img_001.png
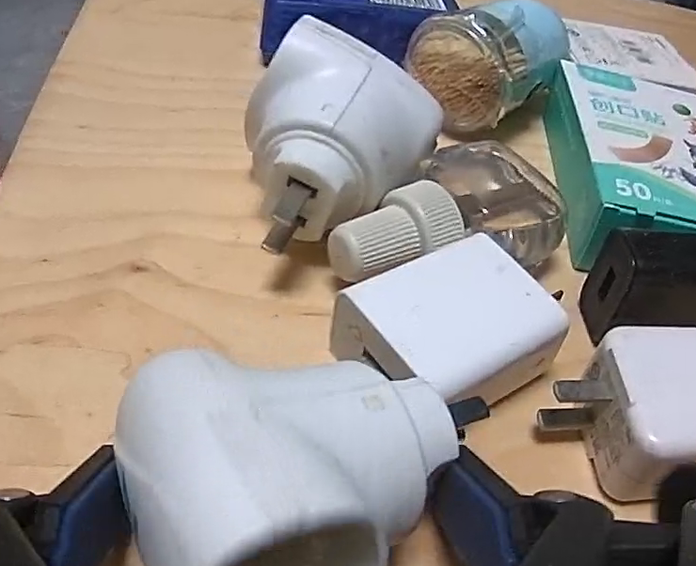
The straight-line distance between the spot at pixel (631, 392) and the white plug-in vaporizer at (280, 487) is 9.8cm.
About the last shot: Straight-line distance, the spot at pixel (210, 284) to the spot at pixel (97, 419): 5.6cm.
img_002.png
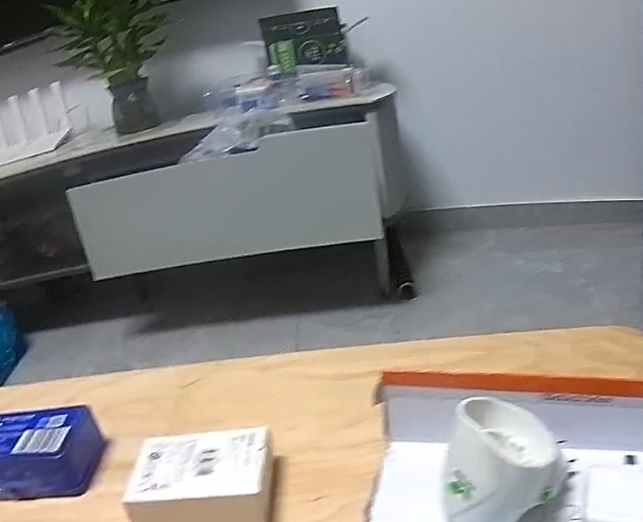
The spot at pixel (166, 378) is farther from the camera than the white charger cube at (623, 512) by 22.3cm.
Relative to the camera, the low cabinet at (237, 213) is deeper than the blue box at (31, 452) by 86.7cm.
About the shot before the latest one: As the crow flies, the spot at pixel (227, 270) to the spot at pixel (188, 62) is 13.4cm.
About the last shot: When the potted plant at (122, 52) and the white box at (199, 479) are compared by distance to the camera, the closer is the white box.
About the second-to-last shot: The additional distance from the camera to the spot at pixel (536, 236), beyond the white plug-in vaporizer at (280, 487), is 10.7cm.
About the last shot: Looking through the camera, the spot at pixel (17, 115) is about 152.3cm away.
